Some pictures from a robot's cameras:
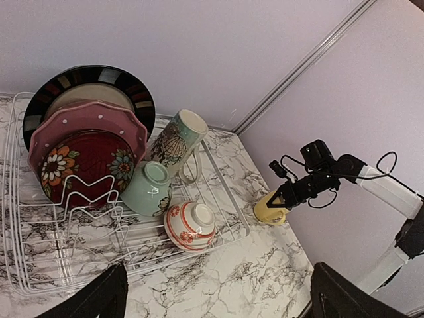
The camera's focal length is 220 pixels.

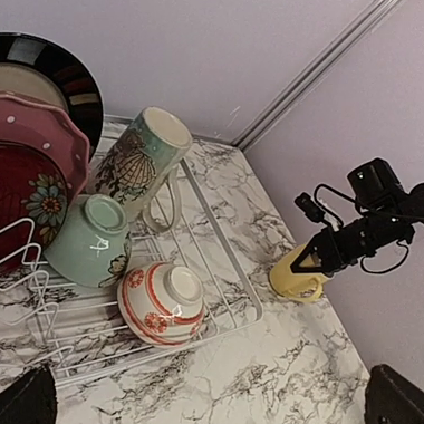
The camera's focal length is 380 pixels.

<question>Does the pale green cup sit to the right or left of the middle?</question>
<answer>left</answer>
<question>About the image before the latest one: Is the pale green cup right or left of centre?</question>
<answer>left</answer>
